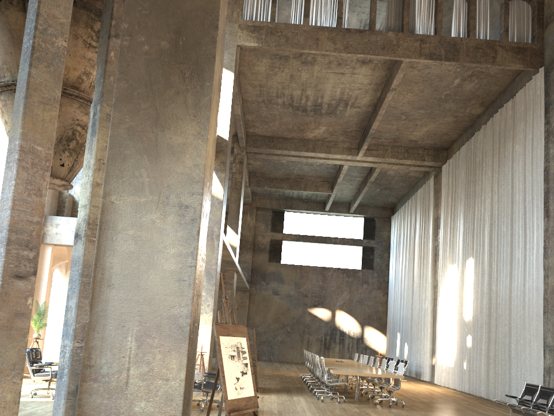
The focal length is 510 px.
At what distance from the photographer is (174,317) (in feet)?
17.2

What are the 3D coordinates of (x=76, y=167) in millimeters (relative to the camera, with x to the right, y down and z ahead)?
(-3307, -653, 8530)

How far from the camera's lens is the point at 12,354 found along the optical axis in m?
4.54

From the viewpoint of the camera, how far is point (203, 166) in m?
5.66

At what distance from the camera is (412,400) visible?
1300 centimetres

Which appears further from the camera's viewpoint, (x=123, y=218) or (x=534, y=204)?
(x=534, y=204)

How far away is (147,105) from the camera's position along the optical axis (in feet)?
19.1

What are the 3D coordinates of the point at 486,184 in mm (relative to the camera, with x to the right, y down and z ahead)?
(6572, -733, 15966)

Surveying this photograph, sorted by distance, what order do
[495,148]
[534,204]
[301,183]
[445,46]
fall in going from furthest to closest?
[301,183] > [495,148] > [445,46] > [534,204]

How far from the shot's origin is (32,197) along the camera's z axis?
4.90m

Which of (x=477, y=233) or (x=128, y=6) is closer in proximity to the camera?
(x=128, y=6)

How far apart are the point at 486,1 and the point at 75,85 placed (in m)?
11.5

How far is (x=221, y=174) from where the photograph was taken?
1283cm

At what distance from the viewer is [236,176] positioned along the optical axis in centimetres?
2048

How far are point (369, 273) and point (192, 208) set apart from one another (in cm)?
2462

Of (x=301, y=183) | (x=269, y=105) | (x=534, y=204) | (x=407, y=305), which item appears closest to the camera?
(x=534, y=204)

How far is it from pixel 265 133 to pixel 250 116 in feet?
5.41

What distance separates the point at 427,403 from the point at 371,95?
971cm

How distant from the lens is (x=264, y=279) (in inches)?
1138

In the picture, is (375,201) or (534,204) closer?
(534,204)

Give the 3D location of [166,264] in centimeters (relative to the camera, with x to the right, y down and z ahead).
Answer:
(-118, 61, 539)

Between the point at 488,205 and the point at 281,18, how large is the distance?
10.8 metres

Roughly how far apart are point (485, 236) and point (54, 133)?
13.6 meters
